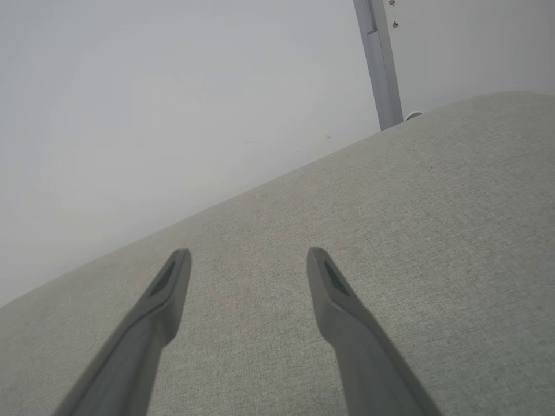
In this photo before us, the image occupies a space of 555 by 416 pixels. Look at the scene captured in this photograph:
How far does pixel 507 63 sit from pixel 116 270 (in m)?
0.851

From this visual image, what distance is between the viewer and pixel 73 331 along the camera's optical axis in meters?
0.334

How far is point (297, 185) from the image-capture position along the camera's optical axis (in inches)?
15.51

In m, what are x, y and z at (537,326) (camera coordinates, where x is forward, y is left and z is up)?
(0.178, -0.151, -0.069)

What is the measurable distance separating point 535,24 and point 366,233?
25.87 inches

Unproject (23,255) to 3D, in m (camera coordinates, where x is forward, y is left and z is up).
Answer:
(0.637, 0.634, -0.121)

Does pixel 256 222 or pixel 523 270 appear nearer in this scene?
pixel 523 270

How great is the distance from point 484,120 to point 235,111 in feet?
1.260

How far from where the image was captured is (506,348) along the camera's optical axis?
6.88 inches

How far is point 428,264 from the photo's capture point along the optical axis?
0.231 m

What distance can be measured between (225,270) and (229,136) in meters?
0.341

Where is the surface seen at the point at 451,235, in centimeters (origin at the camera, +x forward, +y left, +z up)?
(24.3, -13.7, -2.2)

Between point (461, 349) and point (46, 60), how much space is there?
0.670 m

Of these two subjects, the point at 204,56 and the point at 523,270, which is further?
the point at 204,56

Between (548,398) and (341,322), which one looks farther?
(548,398)

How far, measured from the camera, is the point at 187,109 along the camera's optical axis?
53.1cm

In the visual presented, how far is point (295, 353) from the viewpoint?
21.5 centimetres

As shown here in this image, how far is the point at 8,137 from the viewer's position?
492 mm

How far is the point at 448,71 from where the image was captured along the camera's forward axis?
62.2 cm

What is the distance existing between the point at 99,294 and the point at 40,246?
0.412m

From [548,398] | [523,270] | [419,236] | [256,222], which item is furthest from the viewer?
[256,222]

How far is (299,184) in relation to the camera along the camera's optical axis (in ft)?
1.283

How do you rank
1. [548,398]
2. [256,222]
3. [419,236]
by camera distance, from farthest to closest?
[256,222] > [419,236] > [548,398]
